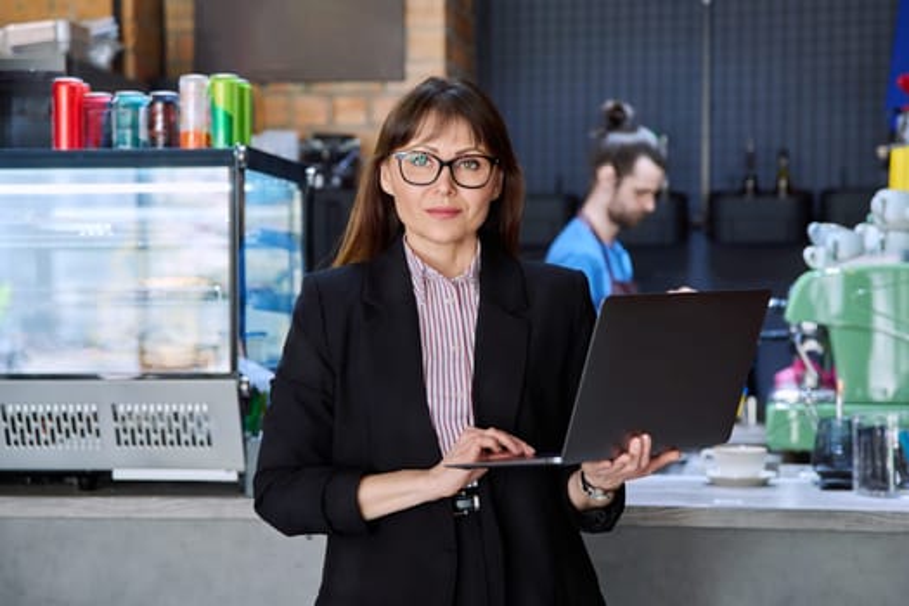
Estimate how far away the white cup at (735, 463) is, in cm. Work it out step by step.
Endpoints: (701, 453), (768, 453)
Real size ≈ 11.6 cm
Apparent size = 768 - 701 = 67 px
Focal length ≈ 1450 px
Depth = focal length * real size / apparent size = 1450 * 11.6 / 67 = 251.0 cm
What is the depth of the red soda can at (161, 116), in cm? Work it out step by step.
Endpoints: (163, 90), (163, 148)
Real size ≈ 10.3 cm
Apparent size = 148 - 90 = 58 px
Depth = focal length * real size / apparent size = 1450 * 10.3 / 58 = 257.5 cm
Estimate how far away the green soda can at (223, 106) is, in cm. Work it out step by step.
Endpoints: (223, 73), (220, 148)
Real size ≈ 13.3 cm
Apparent size = sqrt((223 - 220)^2 + (148 - 73)^2) = 75 px
Depth = focal length * real size / apparent size = 1450 * 13.3 / 75 = 257.1 cm
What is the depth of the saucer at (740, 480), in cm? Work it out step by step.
Endpoints: (707, 481), (774, 477)
Real size ≈ 11.6 cm
Apparent size = sqrt((774 - 707)^2 + (481 - 477)^2) = 67 px
Depth = focal length * real size / apparent size = 1450 * 11.6 / 67 = 251.0 cm
